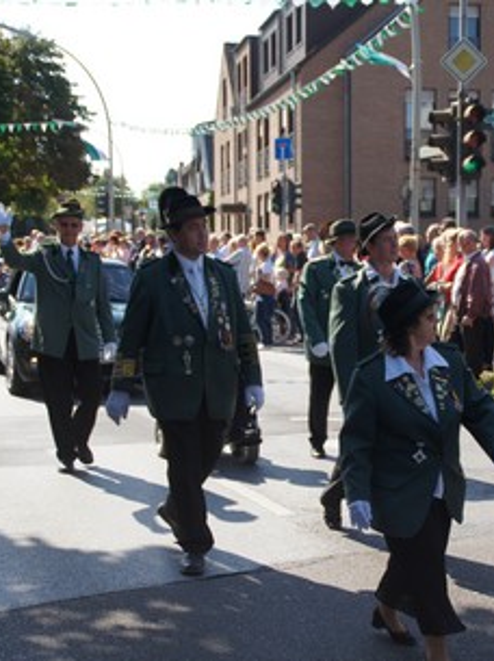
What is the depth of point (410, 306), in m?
4.889
